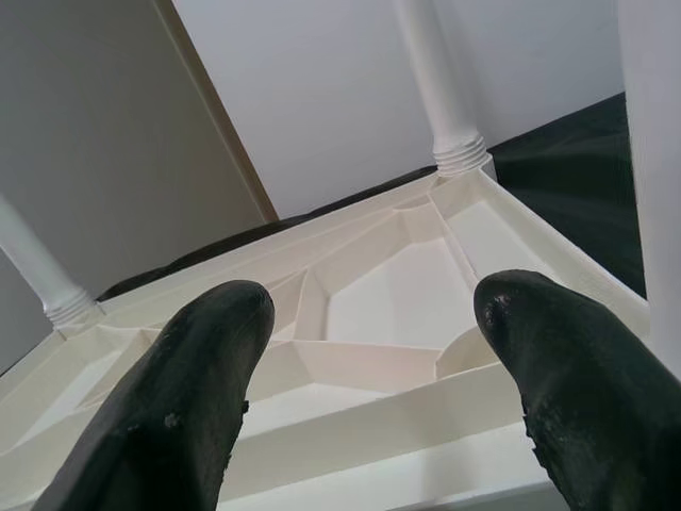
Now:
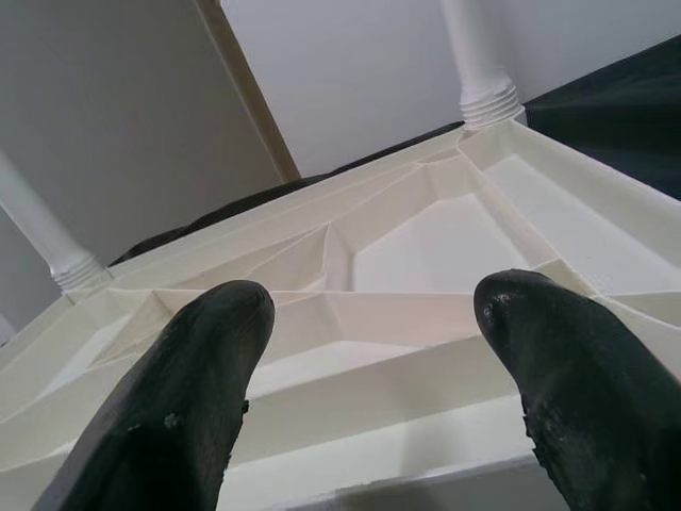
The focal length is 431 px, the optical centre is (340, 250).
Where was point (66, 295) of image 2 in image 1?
[58, 330]
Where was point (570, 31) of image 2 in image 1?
[527, 89]
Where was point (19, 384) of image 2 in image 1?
[17, 419]
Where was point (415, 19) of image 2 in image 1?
[391, 75]
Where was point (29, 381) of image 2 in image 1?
[26, 416]
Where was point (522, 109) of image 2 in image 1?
[490, 157]
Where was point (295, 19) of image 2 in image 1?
[281, 72]
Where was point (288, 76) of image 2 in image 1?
[275, 122]
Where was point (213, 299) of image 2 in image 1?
on the gripper
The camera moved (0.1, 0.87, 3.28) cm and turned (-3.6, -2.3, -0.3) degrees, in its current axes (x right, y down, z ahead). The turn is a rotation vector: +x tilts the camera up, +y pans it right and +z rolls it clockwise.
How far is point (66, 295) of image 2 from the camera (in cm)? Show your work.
In image 1: (58, 330)
Lens distortion: small
With the camera's turn undone = (58, 330) rotated by (3.6, 2.3, 0.3) degrees = (84, 299)
Shift in x = 84 - 66 = 18 px
Pixels from centre = 84 - 340 = -256 px
Depth = (focal length * move right - pixels from centre * move ahead) / shift = (431 * 0.1 - (-256) * 3.28) / 18 = (43.1 - (-839.68)) / 18 = 882.78 / 18 = 49.0 cm
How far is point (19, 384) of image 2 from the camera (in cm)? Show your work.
In image 1: (17, 419)
Lens distortion: small
With the camera's turn undone = (17, 419) rotated by (3.6, 2.3, 0.3) degrees = (49, 383)
Shift in x = 49 - 19 = 30 px
Pixels from centre = 49 - 340 = -291 px
Depth = (focal length * move right - pixels from centre * move ahead) / shift = (431 * 0.1 - (-291) * 3.28) / 30 = (43.1 - (-954.48)) / 30 = 997.58 / 30 = 33.3 cm
